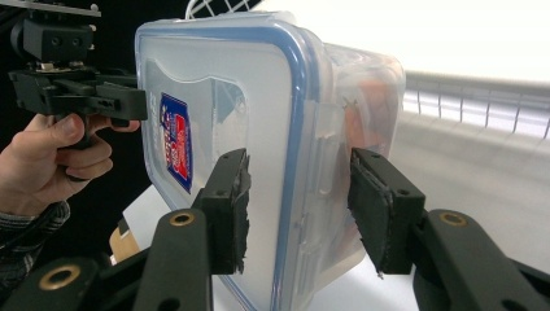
the container at (260, 97) camera depth: 9.7 cm.
extra depth of the spot at pixel (248, 56) over the spot at pixel (389, 193): 2.5 cm.
the spot at pixel (40, 40) range from camera: 22.8 cm.
direct distance the spot at pixel (480, 174)–the container at (260, 97): 29.1 cm.
spatial distance the spot at pixel (389, 193) to the spot at pixel (248, 56): 6.5 cm.
camera distance the spot at pixel (480, 174) minus the spot at pixel (297, 73): 20.5 cm.
the spot at pixel (546, 160) / the spot at pixel (40, 40) distance: 46.4 cm.
